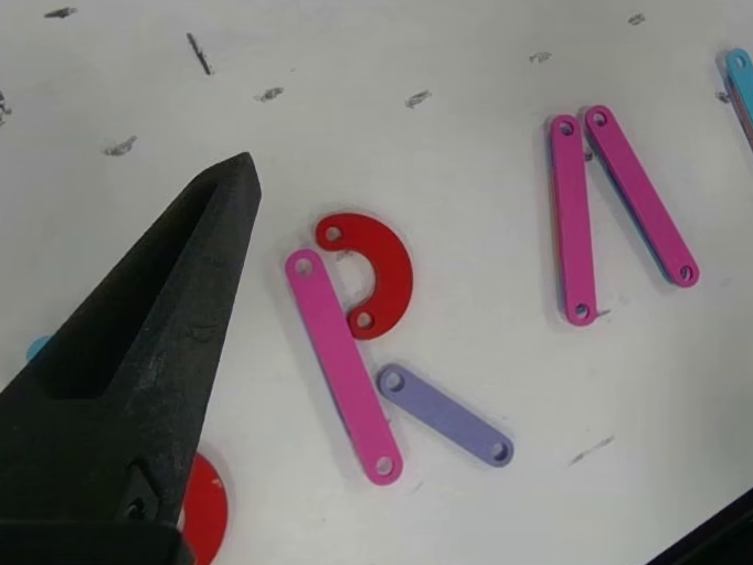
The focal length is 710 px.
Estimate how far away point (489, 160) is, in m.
0.436
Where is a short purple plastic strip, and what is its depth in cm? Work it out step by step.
Pixel: (427, 405)
Edges: (378, 372), (511, 460)
Size in the image = √((511 − 378)² + (460 − 372)²) = 159 px
Actual size ≈ 9.0 cm
Distance = focal length × actual size ÷ size in the image = 710 × 9.0 ÷ 159 = 40.2 cm
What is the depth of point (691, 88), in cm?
49.7
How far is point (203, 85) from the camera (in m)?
0.389
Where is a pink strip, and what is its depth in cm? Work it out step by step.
Pixel: (310, 284)
Edges: (297, 251), (389, 482)
Size in the image = √((389 − 297)² + (482 − 251)²) = 249 px
Actual size ≈ 13.1 cm
Distance = focal length × actual size ÷ size in the image = 710 × 13.1 ÷ 249 = 37.4 cm
